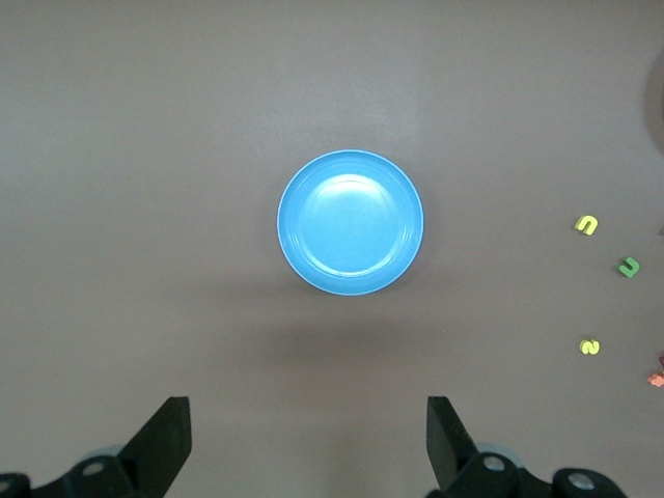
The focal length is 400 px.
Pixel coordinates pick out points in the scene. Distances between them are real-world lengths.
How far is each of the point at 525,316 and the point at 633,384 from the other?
0.660 feet

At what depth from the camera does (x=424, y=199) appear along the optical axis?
561 mm

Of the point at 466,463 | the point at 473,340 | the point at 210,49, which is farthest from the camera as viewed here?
the point at 473,340

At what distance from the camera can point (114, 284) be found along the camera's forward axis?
0.583 metres

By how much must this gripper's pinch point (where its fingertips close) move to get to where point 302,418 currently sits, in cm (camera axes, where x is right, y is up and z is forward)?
(-4.0, -19.0, 44.9)

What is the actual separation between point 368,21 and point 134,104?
33.4 cm

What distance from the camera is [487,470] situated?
0.101 meters

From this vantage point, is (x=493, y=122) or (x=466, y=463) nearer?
(x=466, y=463)

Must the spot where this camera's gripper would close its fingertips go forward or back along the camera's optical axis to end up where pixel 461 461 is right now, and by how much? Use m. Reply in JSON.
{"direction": "back", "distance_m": 0.050}

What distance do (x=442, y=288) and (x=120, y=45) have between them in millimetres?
553

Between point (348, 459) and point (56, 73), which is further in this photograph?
point (348, 459)

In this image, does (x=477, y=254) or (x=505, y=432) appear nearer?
(x=477, y=254)

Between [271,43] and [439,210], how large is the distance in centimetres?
31.9

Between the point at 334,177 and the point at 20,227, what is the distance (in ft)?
1.495

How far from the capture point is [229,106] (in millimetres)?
543

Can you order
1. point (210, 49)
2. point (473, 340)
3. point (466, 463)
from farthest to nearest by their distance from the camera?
point (473, 340) > point (210, 49) > point (466, 463)

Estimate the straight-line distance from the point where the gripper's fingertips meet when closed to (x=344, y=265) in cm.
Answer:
40.9

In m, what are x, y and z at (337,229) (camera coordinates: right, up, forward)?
(0.003, 0.033, 0.563)

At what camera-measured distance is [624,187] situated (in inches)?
21.88

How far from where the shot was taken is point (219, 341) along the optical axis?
595mm

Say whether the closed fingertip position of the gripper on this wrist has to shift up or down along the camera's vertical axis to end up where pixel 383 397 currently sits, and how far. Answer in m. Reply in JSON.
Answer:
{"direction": "down", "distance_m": 0.156}

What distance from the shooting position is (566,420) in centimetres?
61.1

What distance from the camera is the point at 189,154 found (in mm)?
553

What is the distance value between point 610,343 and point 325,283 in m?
0.433

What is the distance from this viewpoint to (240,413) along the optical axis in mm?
612

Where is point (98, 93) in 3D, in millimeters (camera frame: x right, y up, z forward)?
(-322, 217, 542)

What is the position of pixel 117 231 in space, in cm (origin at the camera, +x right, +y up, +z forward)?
(-31.0, 3.1, 57.1)
